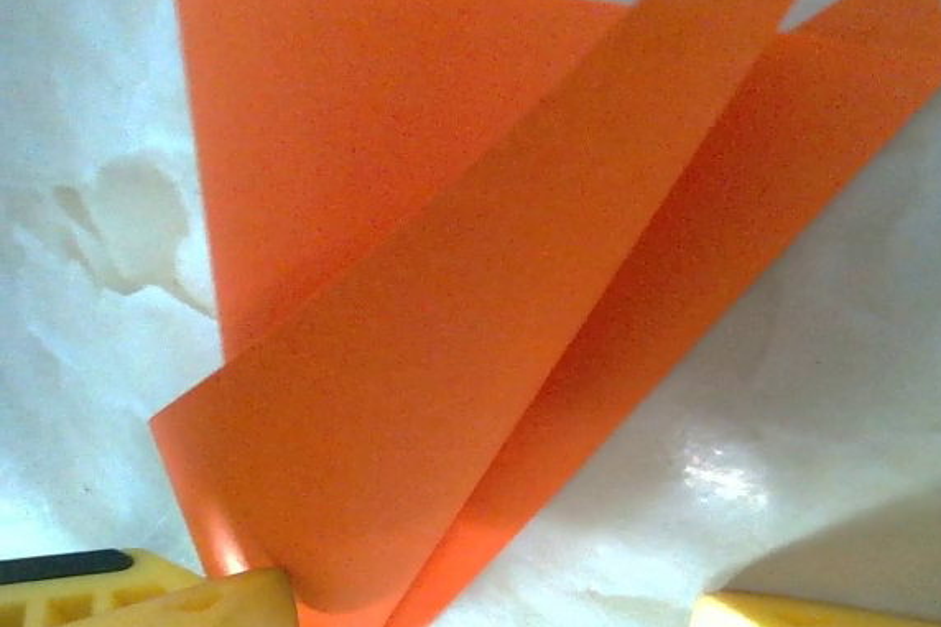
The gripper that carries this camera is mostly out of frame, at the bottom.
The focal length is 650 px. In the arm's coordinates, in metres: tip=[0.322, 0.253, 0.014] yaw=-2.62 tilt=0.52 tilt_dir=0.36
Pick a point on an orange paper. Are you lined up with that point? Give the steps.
Orange paper: pixel (491, 198)
Going straight down, the gripper lands at: (553, 573)
Offset right in the picture ≈ -0.005 m
Offset up in the picture ≈ 0.057 m
Picture right, in the arm's axes = (cos(yaw), sin(yaw)) = (cos(-2.62), sin(-2.62)) = (-0.867, -0.498)
Picture up, in the arm's axes = (-sin(yaw), cos(yaw)) = (0.498, -0.867)
Move = offset right × picture right + offset up × picture up = -0.005 × (-0.867, -0.498) + 0.057 × (0.498, -0.867) = (0.033, -0.047) m
Goal = tip + move = (0.322, 0.253) + (0.033, -0.047) = (0.355, 0.206) m
Length of the move = √(0.033² + (-0.047)²) = 0.057 m
Lined up (within 0.02 m)? 0.057 ≥ 0.02, so no
